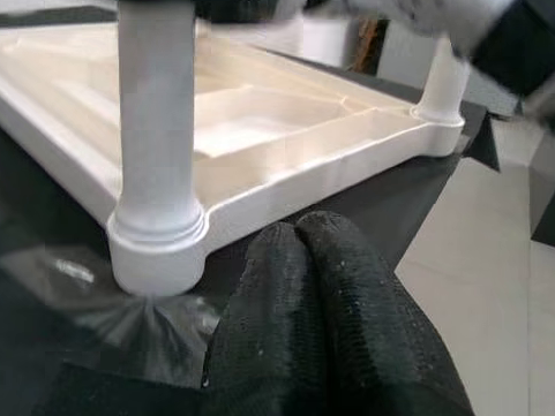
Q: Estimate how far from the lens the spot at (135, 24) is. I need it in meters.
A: About 0.183 meters.
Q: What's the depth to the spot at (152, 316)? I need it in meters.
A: About 0.231 meters.
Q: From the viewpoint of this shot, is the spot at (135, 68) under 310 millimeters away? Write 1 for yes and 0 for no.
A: 1
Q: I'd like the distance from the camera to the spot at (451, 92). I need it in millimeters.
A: About 441 millimeters.
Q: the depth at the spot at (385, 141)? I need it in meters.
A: About 0.395 meters.
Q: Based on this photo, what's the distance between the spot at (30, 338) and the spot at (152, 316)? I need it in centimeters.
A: About 5.4 centimeters.
